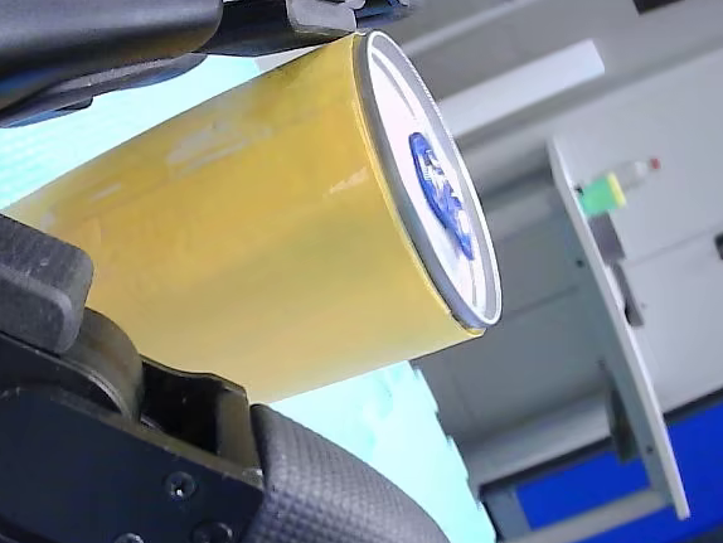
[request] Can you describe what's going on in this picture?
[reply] A black robotic gripper is holding a yellow can with a blue pull tab on its silvery-white lid. The view is tilted, with a pale turquoise surface beneath the can. In the blurry background there is a white shelf or table with a few small items on it, and a bright blue area at the lower right.
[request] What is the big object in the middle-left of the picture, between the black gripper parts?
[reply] A yellow can
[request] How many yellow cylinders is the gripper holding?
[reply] The gripper is holding one yellow cylinder.
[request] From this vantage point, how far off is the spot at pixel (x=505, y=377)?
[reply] 209 centimetres or so.
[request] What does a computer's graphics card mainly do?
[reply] Renders images for the display
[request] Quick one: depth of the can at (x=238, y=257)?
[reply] Approximately 12 centimetres.
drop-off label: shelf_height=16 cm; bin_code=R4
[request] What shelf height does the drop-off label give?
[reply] The label gives a shelf height of 16 cm.
